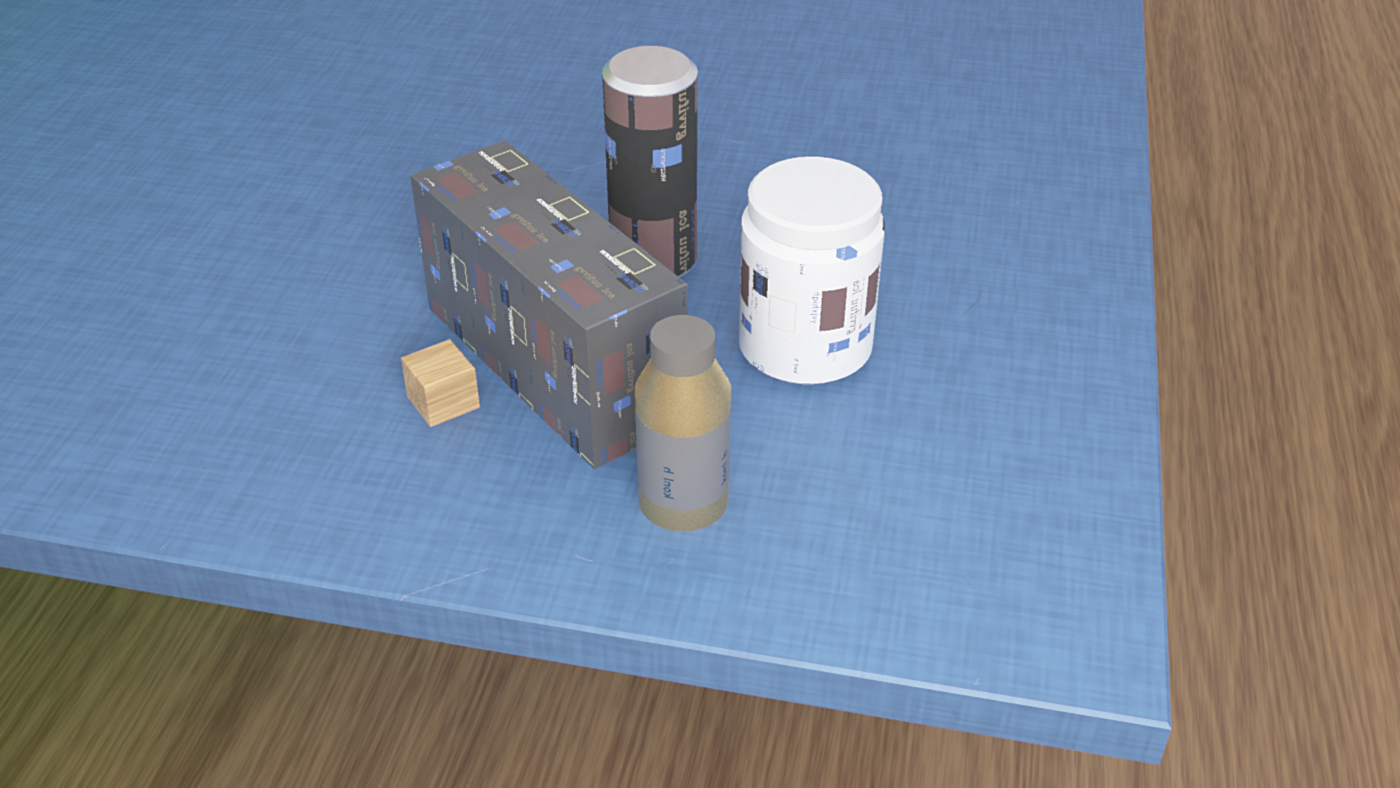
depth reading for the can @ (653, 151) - 826 millimeters
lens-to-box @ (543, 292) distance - 729 millimeters
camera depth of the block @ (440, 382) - 778 millimeters
